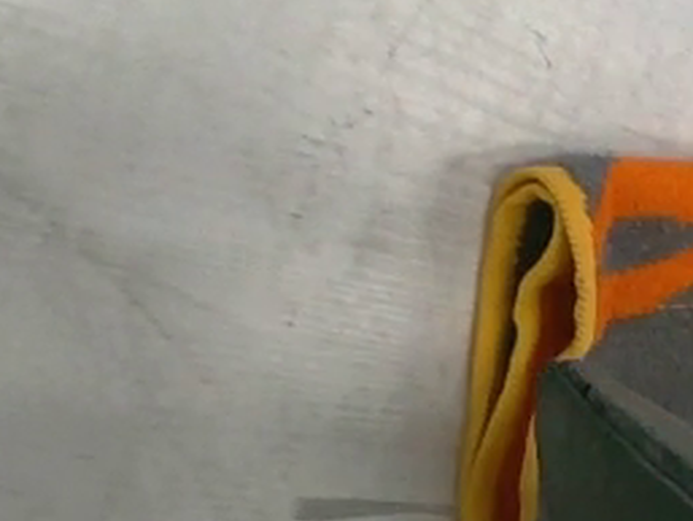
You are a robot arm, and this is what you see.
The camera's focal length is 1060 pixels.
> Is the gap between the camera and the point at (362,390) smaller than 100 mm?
no
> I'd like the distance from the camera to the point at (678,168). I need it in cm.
28.9 cm
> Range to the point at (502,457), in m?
0.290 m
